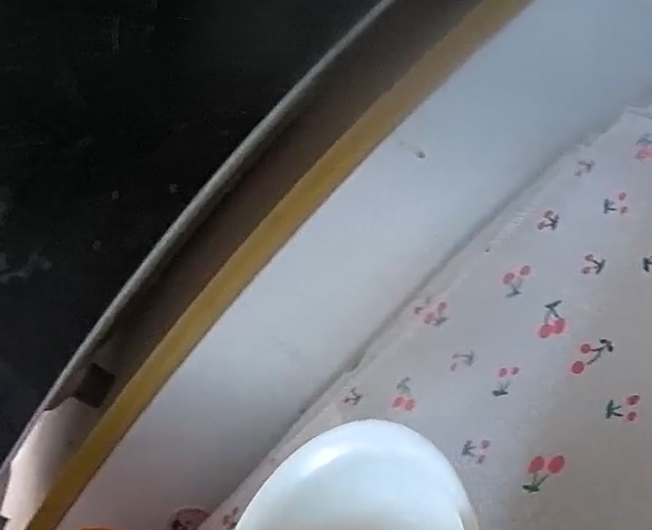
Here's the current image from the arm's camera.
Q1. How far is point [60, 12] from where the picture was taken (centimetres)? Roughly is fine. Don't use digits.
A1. Twenty-six centimetres

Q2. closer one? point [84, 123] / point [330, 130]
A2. Point [84, 123]

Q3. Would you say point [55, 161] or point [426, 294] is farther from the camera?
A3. Point [426, 294]

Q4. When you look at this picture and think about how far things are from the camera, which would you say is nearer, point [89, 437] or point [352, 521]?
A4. Point [352, 521]

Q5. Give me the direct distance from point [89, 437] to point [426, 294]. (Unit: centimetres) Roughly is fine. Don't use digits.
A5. Twenty centimetres

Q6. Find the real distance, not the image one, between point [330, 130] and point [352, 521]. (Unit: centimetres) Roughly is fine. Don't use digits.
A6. Twenty-one centimetres

